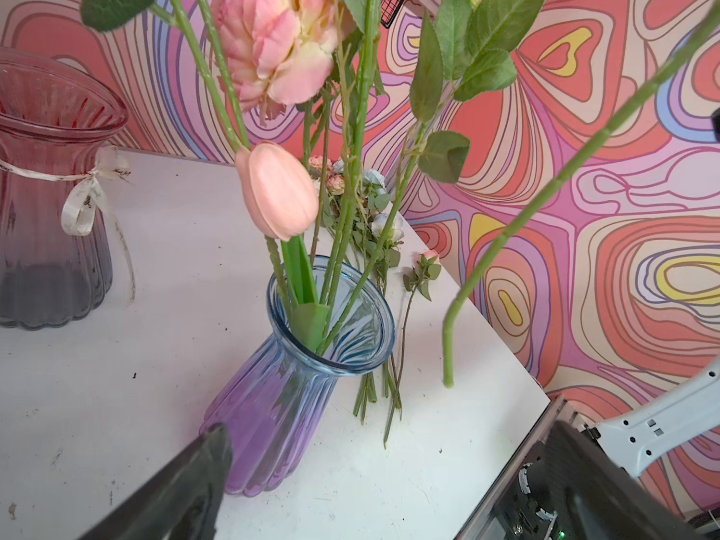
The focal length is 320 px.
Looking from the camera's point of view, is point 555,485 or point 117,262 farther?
point 117,262

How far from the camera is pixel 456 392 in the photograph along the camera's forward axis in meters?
0.566

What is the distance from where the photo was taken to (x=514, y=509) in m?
0.451

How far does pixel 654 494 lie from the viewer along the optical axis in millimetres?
622

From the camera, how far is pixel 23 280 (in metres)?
0.308

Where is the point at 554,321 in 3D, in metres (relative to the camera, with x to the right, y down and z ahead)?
(0.460, 0.113, 0.725)

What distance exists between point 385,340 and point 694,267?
67.4 centimetres

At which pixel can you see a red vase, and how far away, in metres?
[32,185], 0.263 metres

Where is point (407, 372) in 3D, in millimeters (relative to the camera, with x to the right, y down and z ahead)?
(82, 160, 544)

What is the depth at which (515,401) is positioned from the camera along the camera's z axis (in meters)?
0.629

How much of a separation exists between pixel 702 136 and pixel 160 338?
90.3 cm

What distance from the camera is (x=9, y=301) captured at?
31.6 centimetres

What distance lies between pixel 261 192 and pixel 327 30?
8.1cm

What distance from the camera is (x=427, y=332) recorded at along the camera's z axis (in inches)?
25.20

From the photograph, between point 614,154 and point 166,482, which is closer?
point 166,482

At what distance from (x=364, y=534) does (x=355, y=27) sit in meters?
0.427

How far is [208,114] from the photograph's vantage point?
0.641 meters

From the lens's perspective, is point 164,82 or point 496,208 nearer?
point 164,82
